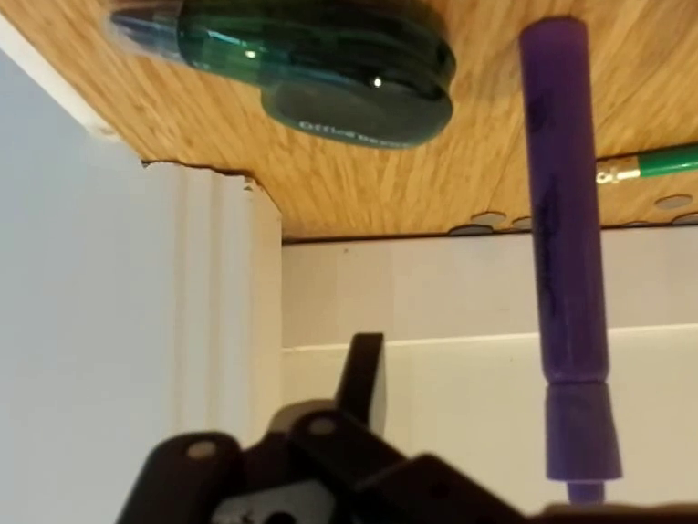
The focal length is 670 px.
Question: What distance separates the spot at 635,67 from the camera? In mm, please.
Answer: 191 mm

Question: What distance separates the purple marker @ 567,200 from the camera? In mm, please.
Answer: 157 mm

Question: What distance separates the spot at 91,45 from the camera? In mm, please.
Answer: 192 mm

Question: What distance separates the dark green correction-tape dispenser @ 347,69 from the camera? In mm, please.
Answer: 160 mm

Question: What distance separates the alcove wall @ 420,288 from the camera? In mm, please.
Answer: 348 mm

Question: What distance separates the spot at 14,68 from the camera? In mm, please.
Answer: 275 mm

